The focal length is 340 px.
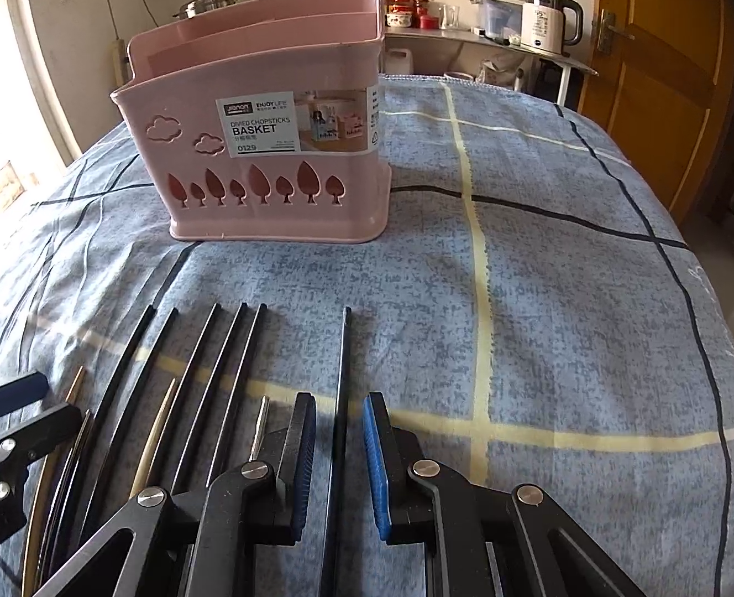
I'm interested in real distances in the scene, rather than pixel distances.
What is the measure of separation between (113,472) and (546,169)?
1.161ft

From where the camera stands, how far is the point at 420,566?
87 mm

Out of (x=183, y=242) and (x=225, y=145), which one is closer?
(x=225, y=145)

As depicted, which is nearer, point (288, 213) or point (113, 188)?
point (288, 213)

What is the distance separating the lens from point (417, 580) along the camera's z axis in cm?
8.4

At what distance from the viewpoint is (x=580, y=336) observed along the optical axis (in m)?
0.141

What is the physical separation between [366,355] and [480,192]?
147 mm

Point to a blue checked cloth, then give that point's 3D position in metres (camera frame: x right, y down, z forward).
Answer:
[560,307], at (0.098, 0.003, 0.153)

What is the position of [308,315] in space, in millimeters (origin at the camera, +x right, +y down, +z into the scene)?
(-27, 8, 156)

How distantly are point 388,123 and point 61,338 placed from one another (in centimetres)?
32.4

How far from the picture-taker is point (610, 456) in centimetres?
10.5

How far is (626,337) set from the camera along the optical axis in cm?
14.0

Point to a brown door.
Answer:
[670, 58]

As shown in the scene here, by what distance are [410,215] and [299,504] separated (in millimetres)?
171

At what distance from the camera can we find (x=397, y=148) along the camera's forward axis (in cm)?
26.2

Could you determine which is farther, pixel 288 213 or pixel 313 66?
pixel 288 213

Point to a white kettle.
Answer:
(549, 20)

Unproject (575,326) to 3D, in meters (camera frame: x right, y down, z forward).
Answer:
(0.103, 0.012, 0.145)

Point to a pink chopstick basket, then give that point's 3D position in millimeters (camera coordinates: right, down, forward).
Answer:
(162, 169), at (-118, -78, 164)

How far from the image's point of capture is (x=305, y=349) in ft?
0.473

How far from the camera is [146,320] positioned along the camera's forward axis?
0.154 meters
